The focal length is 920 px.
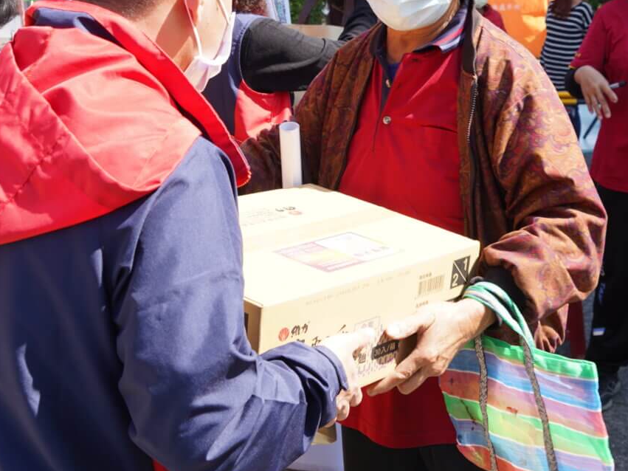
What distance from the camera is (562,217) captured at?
170cm

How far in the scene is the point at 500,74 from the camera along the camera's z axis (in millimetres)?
1766

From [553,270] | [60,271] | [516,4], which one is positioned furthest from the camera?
[516,4]

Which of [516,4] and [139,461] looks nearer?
[139,461]

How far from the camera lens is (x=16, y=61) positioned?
114 centimetres

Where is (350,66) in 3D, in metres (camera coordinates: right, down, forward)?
(0.08, -0.38, 2.06)

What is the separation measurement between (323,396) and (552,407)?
0.57m

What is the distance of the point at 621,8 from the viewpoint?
370 centimetres

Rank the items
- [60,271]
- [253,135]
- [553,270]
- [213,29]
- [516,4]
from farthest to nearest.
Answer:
[516,4]
[253,135]
[553,270]
[213,29]
[60,271]

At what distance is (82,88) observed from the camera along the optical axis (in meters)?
1.09

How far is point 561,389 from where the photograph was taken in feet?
5.41

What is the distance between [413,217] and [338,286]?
21.1 inches

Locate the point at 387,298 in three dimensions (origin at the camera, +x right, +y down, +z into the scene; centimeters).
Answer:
(12, 10, 149)

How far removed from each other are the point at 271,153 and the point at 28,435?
1.08 meters

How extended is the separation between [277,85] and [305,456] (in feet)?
5.40

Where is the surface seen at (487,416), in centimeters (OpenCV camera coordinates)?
(32, 33, 171)

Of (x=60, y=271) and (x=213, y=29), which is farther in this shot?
(x=213, y=29)

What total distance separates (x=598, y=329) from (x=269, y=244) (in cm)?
288

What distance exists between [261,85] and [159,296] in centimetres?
171

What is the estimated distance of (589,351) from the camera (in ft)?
13.4

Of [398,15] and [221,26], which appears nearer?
[221,26]

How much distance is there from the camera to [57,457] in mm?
1157

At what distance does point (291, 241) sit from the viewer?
1582 mm
